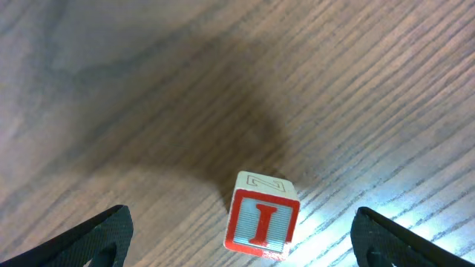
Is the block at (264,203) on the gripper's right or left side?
Confirmed: right.
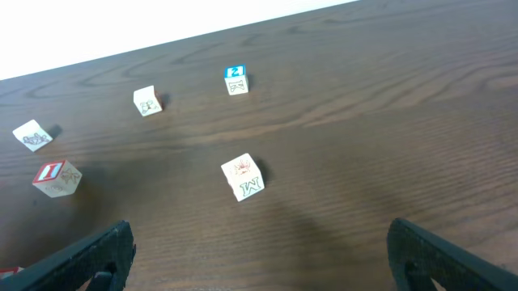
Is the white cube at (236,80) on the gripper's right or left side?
Confirmed: left.
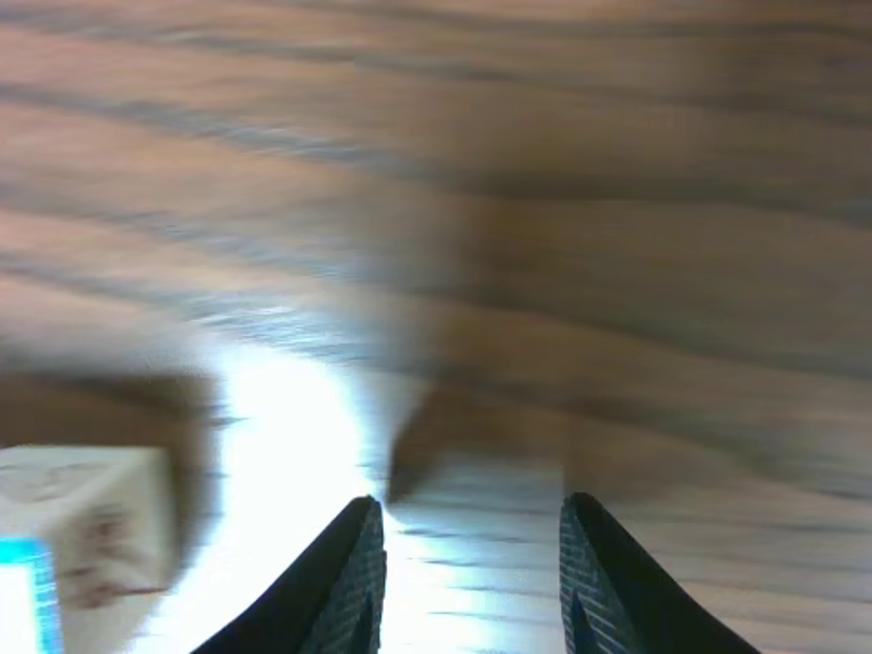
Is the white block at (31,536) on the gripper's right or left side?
Confirmed: left.
